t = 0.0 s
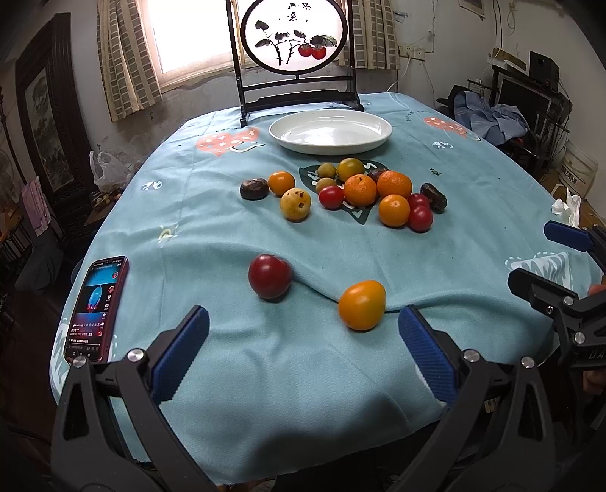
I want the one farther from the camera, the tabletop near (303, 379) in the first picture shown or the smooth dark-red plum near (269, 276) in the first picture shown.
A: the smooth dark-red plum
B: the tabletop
A
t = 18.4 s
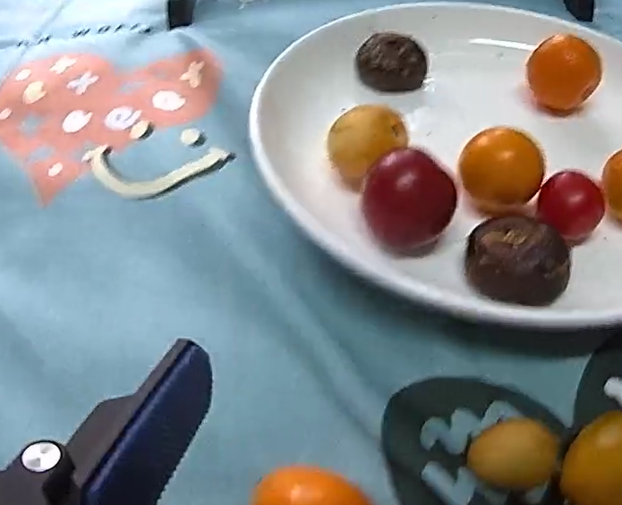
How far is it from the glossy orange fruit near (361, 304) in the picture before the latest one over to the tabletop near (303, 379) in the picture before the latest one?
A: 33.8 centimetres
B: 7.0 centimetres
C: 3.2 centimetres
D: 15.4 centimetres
B
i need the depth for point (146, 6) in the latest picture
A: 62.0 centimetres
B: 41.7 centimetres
B
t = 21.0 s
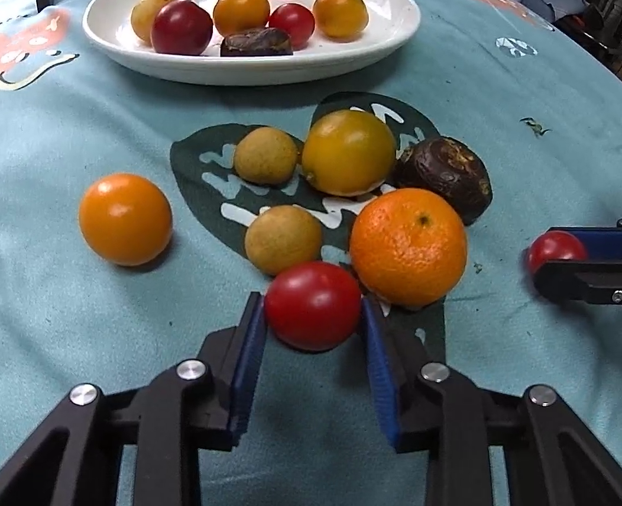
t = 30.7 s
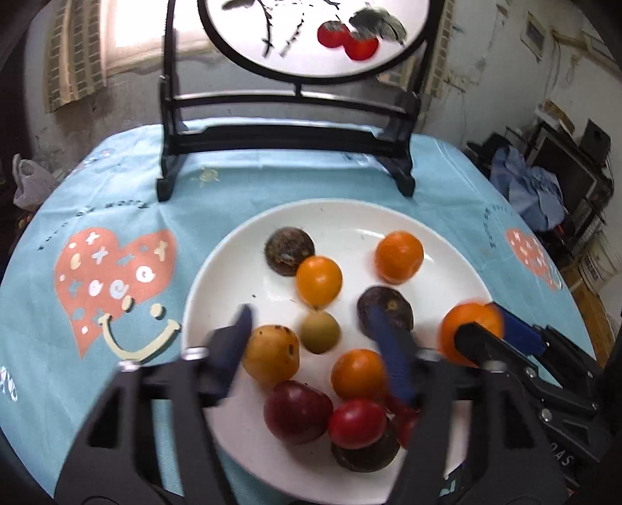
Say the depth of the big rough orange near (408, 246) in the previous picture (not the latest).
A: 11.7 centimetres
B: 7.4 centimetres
A
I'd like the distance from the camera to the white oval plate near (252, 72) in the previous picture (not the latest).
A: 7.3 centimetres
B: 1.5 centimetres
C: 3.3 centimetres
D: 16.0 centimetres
D
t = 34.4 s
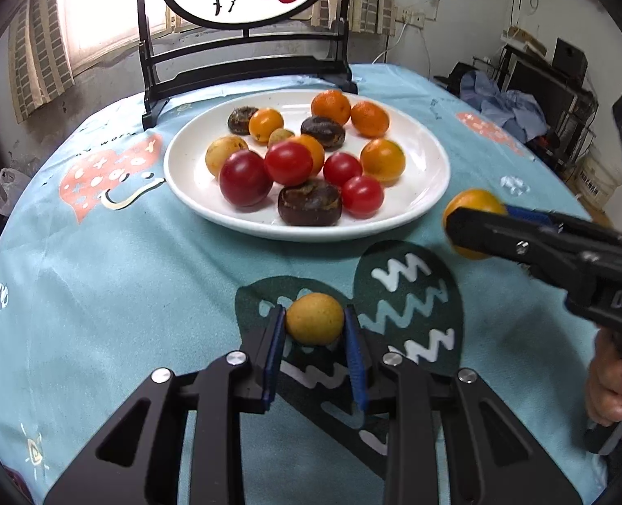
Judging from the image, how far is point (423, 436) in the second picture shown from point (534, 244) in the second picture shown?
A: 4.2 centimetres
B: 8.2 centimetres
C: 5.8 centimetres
B
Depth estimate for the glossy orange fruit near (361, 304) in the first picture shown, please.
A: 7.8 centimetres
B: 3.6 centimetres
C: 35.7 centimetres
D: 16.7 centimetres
D
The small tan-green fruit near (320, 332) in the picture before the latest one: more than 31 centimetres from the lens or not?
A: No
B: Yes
A
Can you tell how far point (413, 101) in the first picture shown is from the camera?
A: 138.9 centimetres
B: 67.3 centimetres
B
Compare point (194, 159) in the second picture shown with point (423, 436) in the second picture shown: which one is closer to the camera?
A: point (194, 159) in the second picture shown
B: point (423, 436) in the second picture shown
B
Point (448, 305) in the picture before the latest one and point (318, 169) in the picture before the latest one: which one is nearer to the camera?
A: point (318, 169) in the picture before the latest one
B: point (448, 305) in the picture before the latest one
B
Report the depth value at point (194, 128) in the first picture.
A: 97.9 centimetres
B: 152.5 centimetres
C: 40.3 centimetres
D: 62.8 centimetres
D
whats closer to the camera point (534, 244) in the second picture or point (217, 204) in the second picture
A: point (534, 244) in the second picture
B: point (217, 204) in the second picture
A
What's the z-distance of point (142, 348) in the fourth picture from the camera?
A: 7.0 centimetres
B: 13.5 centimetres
B
